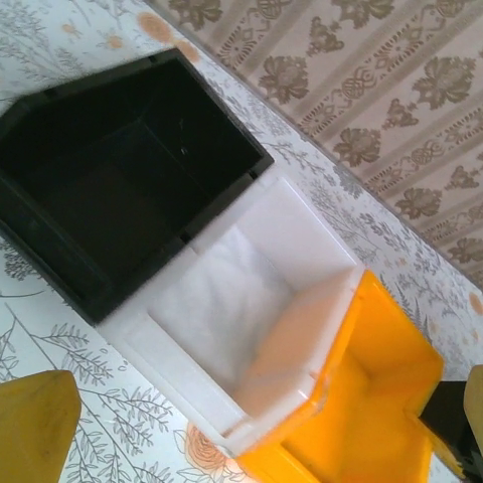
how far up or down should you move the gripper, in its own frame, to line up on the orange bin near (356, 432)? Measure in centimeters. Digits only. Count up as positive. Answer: -23.0
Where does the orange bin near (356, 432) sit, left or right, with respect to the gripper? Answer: right
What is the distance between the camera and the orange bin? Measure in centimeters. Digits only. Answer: 34.4
